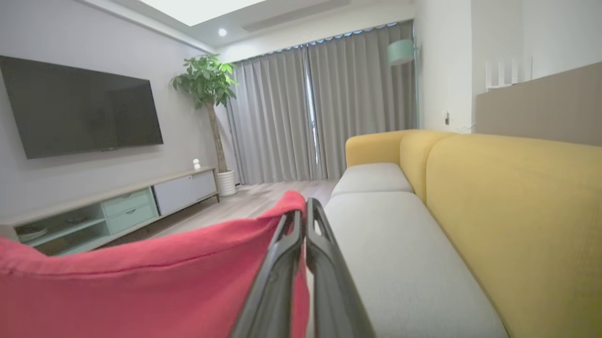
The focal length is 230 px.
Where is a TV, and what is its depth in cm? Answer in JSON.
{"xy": [84, 111], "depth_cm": 189.1}
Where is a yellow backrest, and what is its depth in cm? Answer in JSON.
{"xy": [515, 187], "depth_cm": 51.9}
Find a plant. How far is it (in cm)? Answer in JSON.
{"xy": [205, 81], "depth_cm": 296.3}
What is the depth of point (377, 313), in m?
0.545
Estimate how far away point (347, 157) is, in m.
2.769
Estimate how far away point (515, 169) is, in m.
0.547
